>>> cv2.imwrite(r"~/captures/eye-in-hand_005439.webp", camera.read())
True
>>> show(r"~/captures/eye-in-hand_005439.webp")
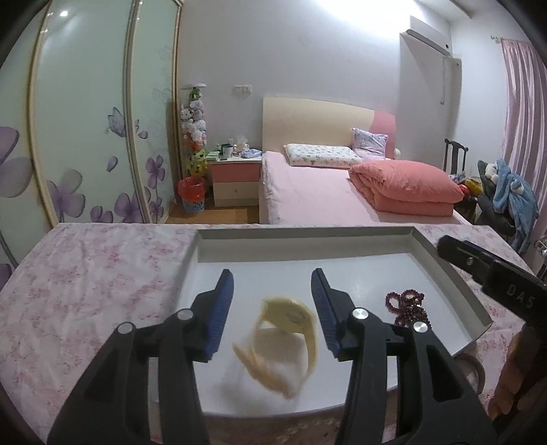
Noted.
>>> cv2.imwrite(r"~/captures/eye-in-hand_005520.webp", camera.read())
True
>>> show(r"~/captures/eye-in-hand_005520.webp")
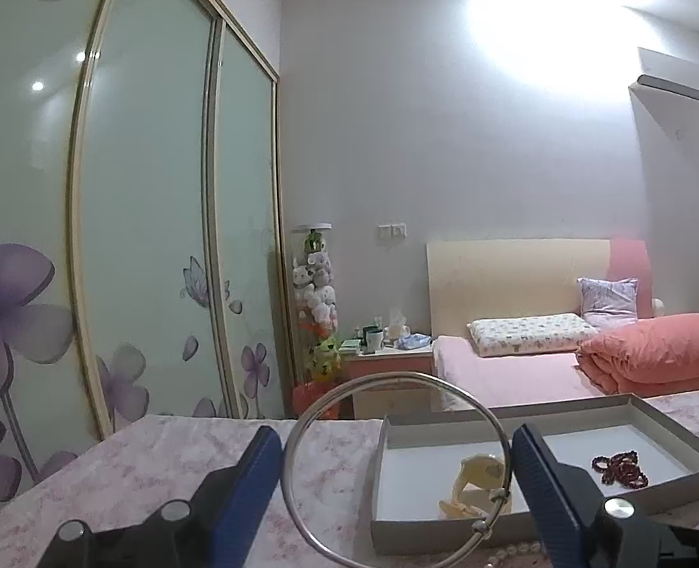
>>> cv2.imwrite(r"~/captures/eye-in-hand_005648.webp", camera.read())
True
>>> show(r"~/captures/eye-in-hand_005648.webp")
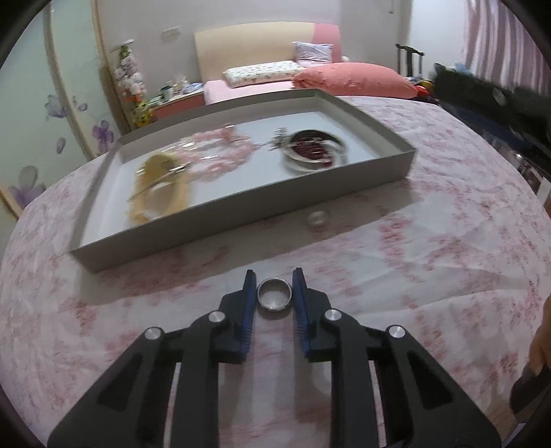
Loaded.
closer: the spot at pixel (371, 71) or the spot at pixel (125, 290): the spot at pixel (125, 290)
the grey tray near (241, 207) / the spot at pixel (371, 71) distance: 4 feet
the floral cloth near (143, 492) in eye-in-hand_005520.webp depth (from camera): 1 foot
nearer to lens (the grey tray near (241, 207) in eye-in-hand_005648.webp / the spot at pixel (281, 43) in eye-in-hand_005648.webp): the grey tray near (241, 207) in eye-in-hand_005648.webp
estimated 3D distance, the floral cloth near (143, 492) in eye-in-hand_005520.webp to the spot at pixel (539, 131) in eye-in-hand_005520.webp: 9 feet
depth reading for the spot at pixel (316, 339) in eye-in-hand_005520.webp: 7 feet
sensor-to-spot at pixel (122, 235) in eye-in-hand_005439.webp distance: 1 foot
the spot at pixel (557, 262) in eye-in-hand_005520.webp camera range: 7 feet
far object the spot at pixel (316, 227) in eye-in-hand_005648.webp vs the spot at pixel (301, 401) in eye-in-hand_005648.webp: the spot at pixel (316, 227) in eye-in-hand_005648.webp
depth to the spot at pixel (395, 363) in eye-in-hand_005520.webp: 7 feet
